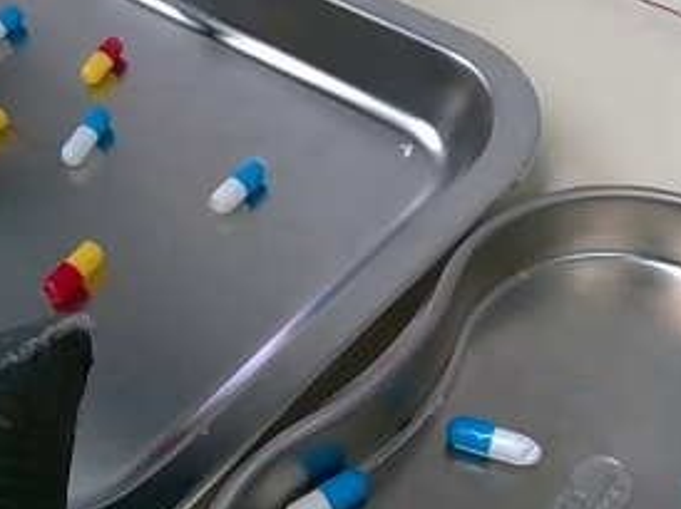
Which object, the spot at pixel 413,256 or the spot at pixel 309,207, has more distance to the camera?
spot at pixel 309,207
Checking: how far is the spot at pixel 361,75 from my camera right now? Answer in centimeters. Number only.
31.4
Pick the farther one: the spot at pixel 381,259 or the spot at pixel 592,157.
spot at pixel 592,157
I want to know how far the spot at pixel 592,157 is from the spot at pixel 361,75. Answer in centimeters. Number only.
7.8
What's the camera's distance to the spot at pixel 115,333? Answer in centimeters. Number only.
25.8
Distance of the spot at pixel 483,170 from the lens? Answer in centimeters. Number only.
25.9
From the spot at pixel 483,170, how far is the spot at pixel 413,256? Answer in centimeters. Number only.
3.6
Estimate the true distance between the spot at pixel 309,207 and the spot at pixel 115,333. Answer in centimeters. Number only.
6.7
